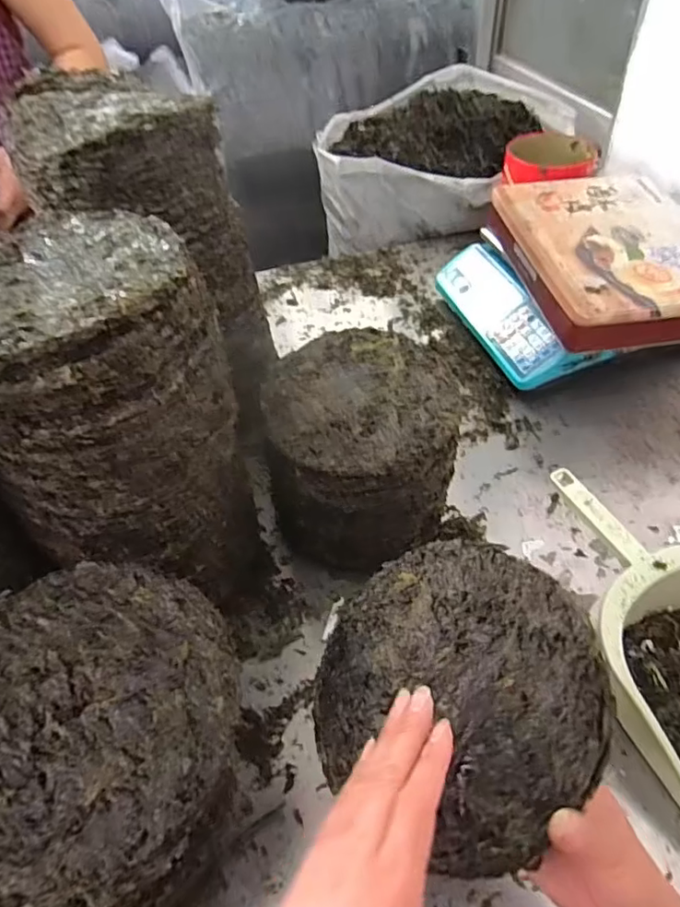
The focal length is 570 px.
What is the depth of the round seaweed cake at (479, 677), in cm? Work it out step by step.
Edges: (464, 538), (464, 879)
Physical size: about 22.9 cm
Apparent size = 879 - 538 = 341 px
Depth = focal length * physical size / apparent size = 570 * 22.9 / 341 = 38.3 cm
